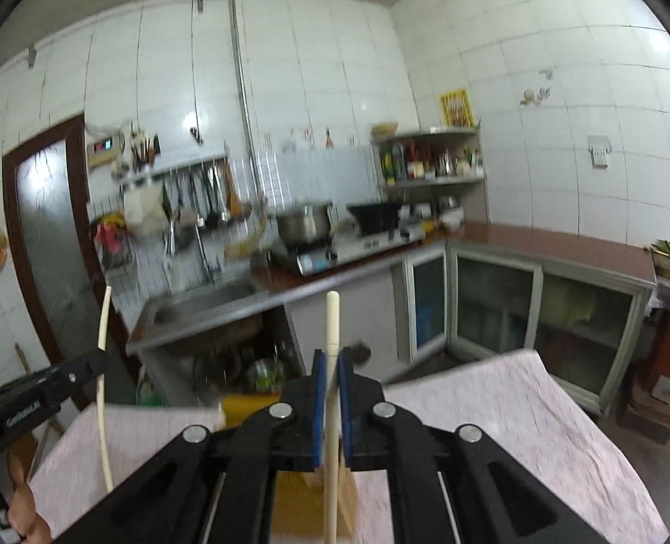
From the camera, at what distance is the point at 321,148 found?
161.7 cm

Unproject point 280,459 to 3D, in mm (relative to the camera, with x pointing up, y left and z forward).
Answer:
(-51, 15, 63)

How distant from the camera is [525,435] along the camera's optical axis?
0.28 metres

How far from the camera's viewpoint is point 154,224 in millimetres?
1115

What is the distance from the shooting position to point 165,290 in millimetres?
1305

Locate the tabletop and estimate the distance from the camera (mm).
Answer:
[511,415], 325 mm

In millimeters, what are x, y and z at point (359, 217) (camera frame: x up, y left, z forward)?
(290, -131, 1469)

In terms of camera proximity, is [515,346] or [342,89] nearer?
[515,346]

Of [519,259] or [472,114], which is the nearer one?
[519,259]

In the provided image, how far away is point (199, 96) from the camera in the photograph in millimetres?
1192

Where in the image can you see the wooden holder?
(315,506)

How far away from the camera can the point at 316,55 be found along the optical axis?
146.2 cm

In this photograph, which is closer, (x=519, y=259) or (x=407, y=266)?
(x=519, y=259)

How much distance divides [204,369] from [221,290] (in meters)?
0.54

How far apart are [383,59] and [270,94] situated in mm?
1040

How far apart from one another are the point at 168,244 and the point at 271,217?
472 millimetres

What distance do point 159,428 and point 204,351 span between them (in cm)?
60.1

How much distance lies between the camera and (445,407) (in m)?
0.39

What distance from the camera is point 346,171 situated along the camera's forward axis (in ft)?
5.68
